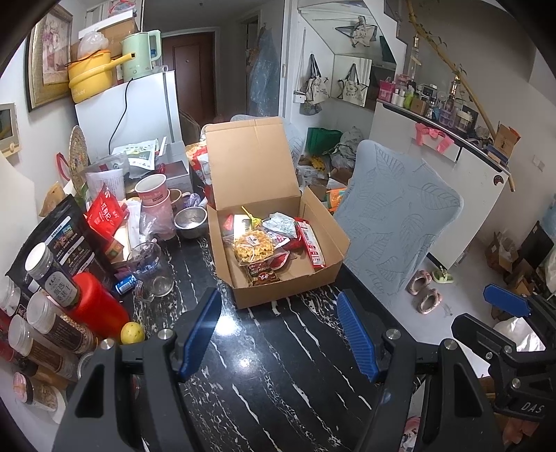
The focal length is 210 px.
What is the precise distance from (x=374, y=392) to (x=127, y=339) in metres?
0.491

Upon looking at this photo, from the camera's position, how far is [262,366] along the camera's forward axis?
34.4 cm

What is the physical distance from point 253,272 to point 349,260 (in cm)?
48.5

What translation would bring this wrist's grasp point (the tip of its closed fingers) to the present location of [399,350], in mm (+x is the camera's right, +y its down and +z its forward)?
(46, 8, -69)

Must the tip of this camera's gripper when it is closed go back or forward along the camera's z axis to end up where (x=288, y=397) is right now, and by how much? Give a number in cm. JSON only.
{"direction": "forward", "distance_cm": 17.1}

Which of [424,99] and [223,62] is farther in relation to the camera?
[223,62]

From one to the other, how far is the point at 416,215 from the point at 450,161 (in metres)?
0.908

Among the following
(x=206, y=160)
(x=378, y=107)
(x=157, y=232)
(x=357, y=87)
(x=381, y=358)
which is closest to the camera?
(x=381, y=358)

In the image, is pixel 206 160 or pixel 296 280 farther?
pixel 206 160

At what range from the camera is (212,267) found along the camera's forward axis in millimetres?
502

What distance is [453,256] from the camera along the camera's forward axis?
1.251m

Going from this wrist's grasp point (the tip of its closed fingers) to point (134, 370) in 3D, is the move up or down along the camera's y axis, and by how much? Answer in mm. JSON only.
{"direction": "down", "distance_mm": 21}

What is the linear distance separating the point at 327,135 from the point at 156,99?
1784 millimetres

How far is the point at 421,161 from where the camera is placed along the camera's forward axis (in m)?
0.608

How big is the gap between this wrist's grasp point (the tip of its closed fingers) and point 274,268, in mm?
359

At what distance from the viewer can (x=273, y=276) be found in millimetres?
460

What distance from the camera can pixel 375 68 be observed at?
8.106 feet

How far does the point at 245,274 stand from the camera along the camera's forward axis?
487mm

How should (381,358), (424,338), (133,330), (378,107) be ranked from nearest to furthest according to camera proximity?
(381,358), (133,330), (424,338), (378,107)

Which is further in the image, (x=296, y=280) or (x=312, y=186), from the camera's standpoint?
(x=312, y=186)

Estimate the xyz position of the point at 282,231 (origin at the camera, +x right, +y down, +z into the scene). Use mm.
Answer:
(12, -10, 512)

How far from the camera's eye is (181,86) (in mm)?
2691

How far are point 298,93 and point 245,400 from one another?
7.143ft

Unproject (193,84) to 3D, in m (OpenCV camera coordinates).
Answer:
(-1.433, -2.588, 2.792)

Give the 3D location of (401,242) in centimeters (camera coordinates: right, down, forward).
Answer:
(43.5, 2.5, 65.5)

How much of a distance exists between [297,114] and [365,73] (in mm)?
1110

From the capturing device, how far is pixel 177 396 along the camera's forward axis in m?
0.047
